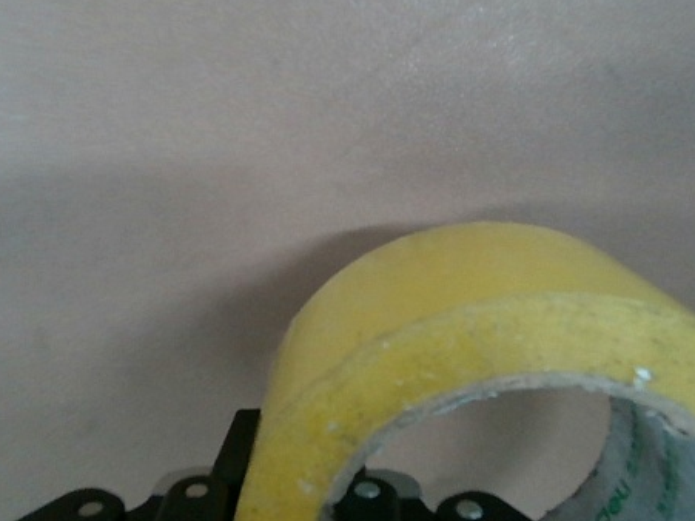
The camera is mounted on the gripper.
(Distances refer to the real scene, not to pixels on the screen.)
Pixel x=76, y=171 and pixel x=500, y=127 sit about 12.3 centimetres from each other.
The depth of pixel x=378, y=367 is 10.1 centimetres.
Of pixel x=651, y=470 and pixel x=76, y=171, the camera is closer to pixel x=651, y=470.
